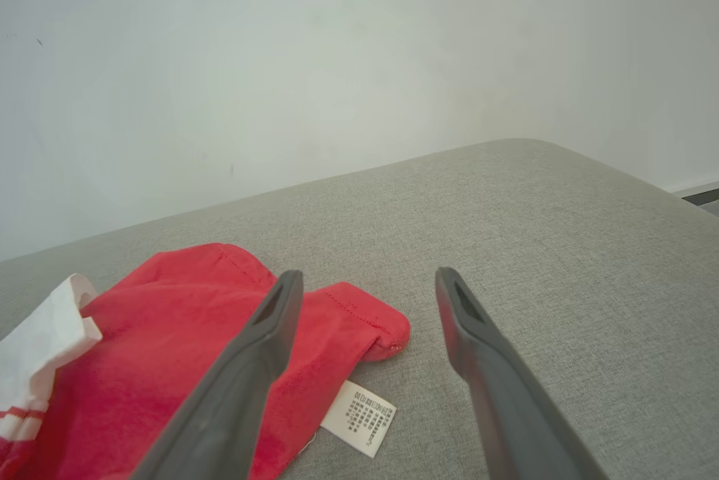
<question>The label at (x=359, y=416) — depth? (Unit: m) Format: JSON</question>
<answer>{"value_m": 0.171}</answer>
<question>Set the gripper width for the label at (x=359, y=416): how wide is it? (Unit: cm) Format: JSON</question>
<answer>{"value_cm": 3.4}</answer>
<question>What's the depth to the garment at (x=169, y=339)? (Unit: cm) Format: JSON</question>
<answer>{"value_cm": 18.9}</answer>
